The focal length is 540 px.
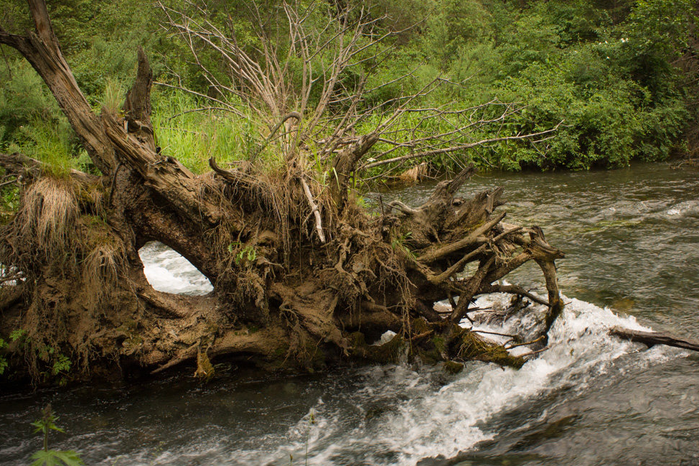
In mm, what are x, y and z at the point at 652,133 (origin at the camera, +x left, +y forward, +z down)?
(-9023, 15526, -2966)

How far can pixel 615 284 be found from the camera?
629 centimetres

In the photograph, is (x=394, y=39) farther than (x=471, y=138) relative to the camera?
Yes

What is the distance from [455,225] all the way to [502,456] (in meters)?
2.27

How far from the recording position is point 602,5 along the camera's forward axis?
26.4 m

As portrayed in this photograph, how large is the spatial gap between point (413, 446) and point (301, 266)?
6.34ft

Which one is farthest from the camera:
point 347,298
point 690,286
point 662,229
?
point 662,229

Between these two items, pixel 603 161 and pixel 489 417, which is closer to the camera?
pixel 489 417

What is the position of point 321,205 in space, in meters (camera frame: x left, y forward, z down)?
(0.24, 4.73, -0.24)

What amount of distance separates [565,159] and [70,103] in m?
13.1

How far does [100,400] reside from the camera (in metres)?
4.66

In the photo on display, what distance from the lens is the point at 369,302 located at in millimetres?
4945

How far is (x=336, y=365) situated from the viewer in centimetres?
508

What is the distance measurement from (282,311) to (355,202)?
1.21 m

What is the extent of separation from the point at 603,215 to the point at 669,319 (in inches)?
175

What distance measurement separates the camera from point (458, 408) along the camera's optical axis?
426cm

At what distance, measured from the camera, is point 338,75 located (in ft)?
19.1

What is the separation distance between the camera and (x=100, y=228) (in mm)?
4837

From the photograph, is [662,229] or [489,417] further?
[662,229]

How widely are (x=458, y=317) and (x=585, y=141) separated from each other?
1192 centimetres

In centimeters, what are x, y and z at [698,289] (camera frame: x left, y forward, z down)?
(-399, 589, 64)

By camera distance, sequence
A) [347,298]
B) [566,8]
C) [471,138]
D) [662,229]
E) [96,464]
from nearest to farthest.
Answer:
1. [96,464]
2. [347,298]
3. [662,229]
4. [471,138]
5. [566,8]

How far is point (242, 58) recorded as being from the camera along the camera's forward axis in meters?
6.01
